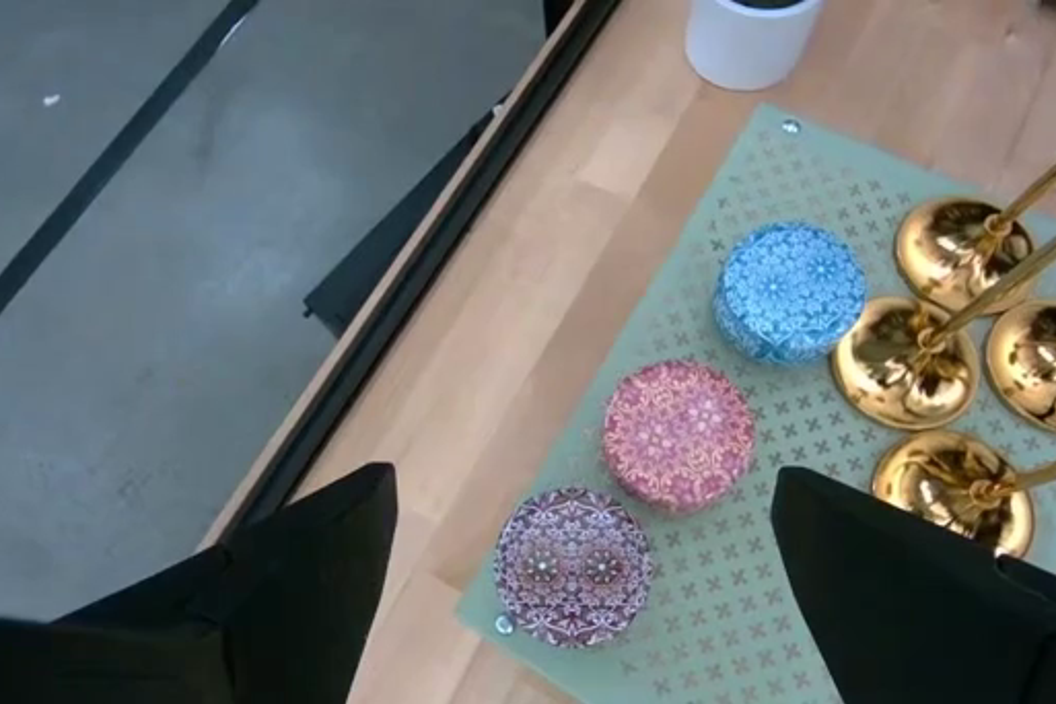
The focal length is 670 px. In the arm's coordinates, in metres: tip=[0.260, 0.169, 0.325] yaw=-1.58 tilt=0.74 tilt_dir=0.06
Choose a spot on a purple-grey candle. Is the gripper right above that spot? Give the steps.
Purple-grey candle: at (573, 560)
Going straight down, the gripper lands at: (577, 583)
Gap right in the picture ≈ -0.001 m
Gap up in the picture ≈ 0.008 m
Picture right, in the arm's axes = (cos(yaw), sin(yaw)) = (cos(-1.58), sin(-1.58)) = (-0.009, -1.000)
Picture up, in the arm's axes = (-sin(yaw), cos(yaw)) = (1.000, -0.009)
Move = gap right × picture right + gap up × picture up = -0.001 × (-0.009, -1.000) + 0.008 × (1.000, -0.009) = (0.008, 0.001) m
New position = tip + move = (0.260, 0.169) + (0.008, 0.001) = (0.268, 0.170) m
Distance to move = √(0.008² + 0.001²) = 0.008 m
Lined up (within 0.02 m)? 0.008 < 0.02, so yes
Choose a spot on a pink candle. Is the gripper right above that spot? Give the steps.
Pink candle: at (680, 429)
Going straight down, the gripper lands at: (577, 583)
Gap right in the picture ≈ 0.045 m
Gap up in the picture ≈ 0.061 m
Picture right, in the arm's axes = (cos(yaw), sin(yaw)) = (cos(-1.58), sin(-1.58)) = (-0.009, -1.000)
Picture up, in the arm's axes = (-sin(yaw), cos(yaw)) = (1.000, -0.009)
Move = gap right × picture right + gap up × picture up = 0.045 × (-0.009, -1.000) + 0.061 × (1.000, -0.009) = (0.061, -0.046) m
New position = tip + move = (0.260, 0.169) + (0.061, -0.046) = (0.321, 0.123) m
Distance to move = √(0.061² + (-0.046)²) = 0.076 m
Lined up (within 0.02 m)? 0.076 ≥ 0.02, so no
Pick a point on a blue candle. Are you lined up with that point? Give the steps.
Blue candle: at (791, 289)
Going straight down, the gripper lands at: (577, 583)
Gap right in the picture ≈ 0.099 m
Gap up in the picture ≈ 0.123 m
Picture right, in the arm's axes = (cos(yaw), sin(yaw)) = (cos(-1.58), sin(-1.58)) = (-0.009, -1.000)
Picture up, in the arm's axes = (-sin(yaw), cos(yaw)) = (1.000, -0.009)
Move = gap right × picture right + gap up × picture up = 0.099 × (-0.009, -1.000) + 0.123 × (1.000, -0.009) = (0.122, -0.100) m
New position = tip + move = (0.260, 0.169) + (0.122, -0.100) = (0.382, 0.069) m
Distance to move = √(0.122² + (-0.100)²) = 0.158 m
Lined up (within 0.02 m)? 0.158 ≥ 0.02, so no
